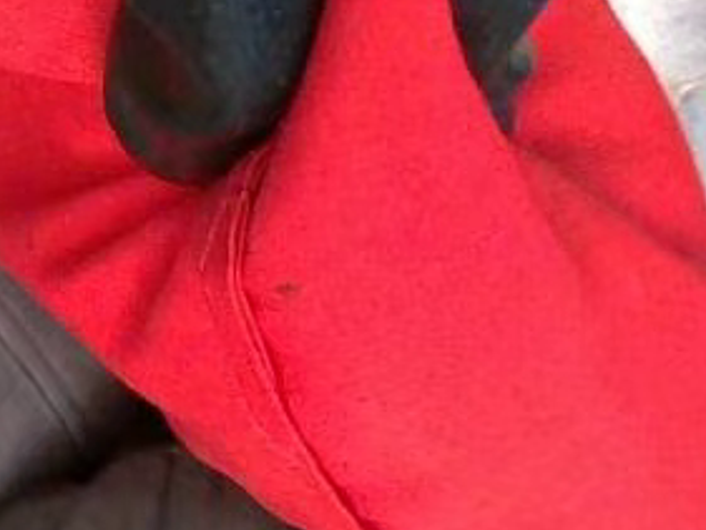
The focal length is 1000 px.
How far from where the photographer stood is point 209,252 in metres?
0.078

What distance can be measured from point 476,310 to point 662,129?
0.082 meters

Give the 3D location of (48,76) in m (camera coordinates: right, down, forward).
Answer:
(-0.031, -0.019, 0.098)

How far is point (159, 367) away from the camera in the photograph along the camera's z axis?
0.316 ft

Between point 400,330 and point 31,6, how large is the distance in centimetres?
4.5

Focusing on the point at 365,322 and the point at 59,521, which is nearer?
the point at 365,322

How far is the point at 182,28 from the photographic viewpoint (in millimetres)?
61

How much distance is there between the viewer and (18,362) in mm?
258

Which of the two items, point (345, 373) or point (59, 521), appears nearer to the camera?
point (345, 373)

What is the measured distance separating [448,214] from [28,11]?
45mm

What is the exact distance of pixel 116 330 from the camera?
0.100 metres

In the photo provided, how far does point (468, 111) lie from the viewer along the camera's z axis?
66 millimetres

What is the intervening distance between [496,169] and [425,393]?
0.024 meters

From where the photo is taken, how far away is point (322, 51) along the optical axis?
0.208 feet

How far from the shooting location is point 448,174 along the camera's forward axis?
68mm

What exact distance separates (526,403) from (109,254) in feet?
0.139

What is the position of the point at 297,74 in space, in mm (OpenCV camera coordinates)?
(-4, -13, 65)

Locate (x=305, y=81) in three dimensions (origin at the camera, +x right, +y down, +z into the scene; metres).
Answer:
(-0.003, -0.012, 0.065)

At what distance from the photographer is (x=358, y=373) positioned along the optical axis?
0.269 feet

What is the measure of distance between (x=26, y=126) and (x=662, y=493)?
0.103 m
